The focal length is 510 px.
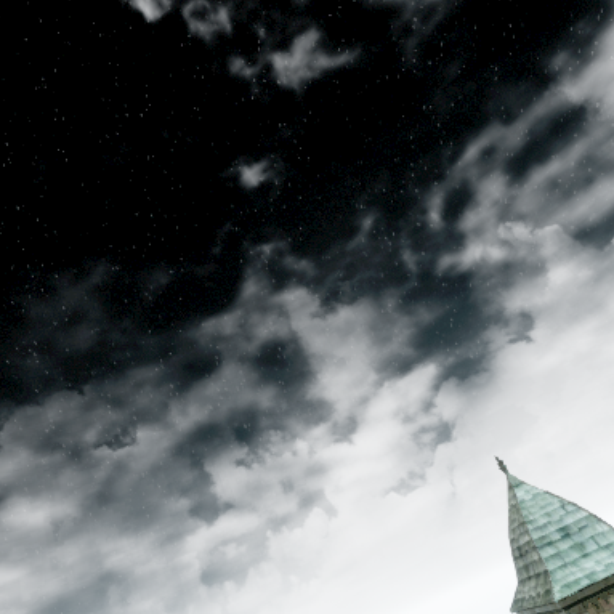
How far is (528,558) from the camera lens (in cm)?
2655

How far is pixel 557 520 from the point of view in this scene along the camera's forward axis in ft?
86.4

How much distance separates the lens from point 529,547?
26.1 metres

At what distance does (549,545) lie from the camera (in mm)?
25429

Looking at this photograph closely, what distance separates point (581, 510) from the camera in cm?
2658

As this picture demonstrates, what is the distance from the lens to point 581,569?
2430 centimetres

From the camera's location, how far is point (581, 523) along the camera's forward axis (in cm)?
2611

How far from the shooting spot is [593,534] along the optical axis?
2567 cm
